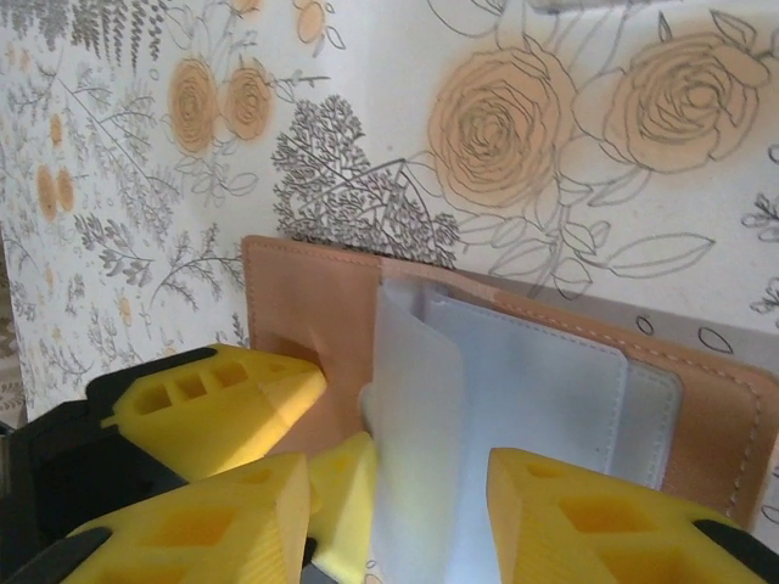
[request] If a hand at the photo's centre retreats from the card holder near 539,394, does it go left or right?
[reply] Left.
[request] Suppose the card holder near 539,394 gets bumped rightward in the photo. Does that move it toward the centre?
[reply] No.
